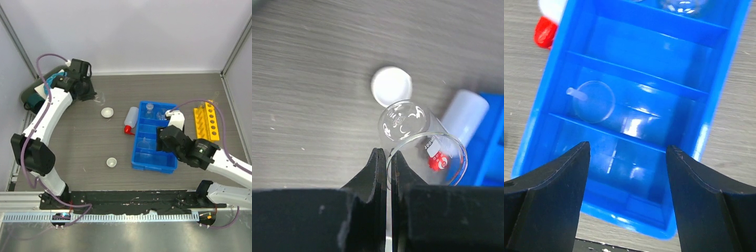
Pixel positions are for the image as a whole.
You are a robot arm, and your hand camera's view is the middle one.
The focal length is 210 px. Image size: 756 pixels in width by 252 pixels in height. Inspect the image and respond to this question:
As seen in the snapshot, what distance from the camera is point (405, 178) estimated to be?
0.088m

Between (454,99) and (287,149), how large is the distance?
295 millimetres

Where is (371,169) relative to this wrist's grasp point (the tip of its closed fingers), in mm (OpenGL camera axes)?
(-10, -2, 49)

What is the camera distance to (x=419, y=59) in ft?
1.162

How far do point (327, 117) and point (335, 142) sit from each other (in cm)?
4.4

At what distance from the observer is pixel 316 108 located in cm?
34.1

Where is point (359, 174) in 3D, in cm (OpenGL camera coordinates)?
(-0.8, -2.2, -9.5)

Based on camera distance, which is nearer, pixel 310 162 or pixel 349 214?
pixel 349 214

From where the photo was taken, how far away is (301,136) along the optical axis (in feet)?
1.135

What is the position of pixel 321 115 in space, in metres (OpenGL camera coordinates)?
(-0.093, 0.017, -0.345)

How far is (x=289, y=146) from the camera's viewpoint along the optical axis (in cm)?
34.6

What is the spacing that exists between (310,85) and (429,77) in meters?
0.203

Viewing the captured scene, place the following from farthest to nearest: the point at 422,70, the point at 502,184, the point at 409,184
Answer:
the point at 502,184
the point at 422,70
the point at 409,184

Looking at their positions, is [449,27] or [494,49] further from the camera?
[494,49]

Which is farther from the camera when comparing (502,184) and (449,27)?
(502,184)

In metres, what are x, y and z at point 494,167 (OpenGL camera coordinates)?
(0.255, -0.091, -0.429)

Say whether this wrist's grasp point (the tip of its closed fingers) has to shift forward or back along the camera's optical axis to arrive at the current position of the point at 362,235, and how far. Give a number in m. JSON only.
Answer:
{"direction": "back", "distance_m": 0.103}

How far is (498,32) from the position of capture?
14.59 inches

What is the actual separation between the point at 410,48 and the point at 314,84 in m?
0.170

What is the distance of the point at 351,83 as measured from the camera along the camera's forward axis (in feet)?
1.123

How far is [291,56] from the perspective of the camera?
318mm

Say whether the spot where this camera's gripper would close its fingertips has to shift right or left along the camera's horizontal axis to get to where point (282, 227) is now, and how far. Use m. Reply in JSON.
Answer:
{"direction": "left", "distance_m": 0.021}

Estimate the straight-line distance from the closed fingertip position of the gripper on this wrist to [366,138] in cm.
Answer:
21.9

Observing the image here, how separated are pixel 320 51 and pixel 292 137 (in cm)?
14.4

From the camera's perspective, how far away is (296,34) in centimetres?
31.3

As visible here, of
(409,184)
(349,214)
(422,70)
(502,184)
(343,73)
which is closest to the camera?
(349,214)

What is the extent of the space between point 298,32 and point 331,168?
0.223 m
